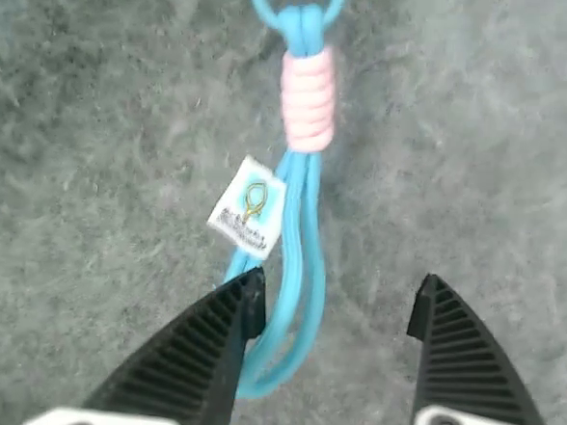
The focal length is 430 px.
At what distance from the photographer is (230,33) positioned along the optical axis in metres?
0.192

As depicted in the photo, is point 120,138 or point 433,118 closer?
point 120,138

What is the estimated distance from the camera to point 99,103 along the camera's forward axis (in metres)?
0.186

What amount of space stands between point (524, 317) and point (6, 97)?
10.36 inches

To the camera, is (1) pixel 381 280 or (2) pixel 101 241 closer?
(2) pixel 101 241

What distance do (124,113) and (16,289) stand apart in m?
0.086

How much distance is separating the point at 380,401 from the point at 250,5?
19.8cm

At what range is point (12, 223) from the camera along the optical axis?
184 millimetres

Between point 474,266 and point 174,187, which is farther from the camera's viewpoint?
point 474,266

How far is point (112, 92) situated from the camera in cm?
18.6

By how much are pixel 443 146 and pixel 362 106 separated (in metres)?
0.046

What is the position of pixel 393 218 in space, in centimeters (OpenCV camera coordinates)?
(5.4, 0.3, 20.9)

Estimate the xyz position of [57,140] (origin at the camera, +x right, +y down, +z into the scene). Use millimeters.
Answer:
(-93, -30, 184)

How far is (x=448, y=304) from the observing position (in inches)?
4.44

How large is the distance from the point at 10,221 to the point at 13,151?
0.093 ft

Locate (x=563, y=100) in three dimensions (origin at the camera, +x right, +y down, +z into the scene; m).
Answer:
(0.146, -0.058, 0.222)

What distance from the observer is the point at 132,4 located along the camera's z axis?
0.185 m

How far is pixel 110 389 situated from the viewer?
83 mm

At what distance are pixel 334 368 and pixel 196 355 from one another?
133 millimetres

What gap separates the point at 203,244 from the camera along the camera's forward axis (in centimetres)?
19.7

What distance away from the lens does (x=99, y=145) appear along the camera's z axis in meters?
0.187
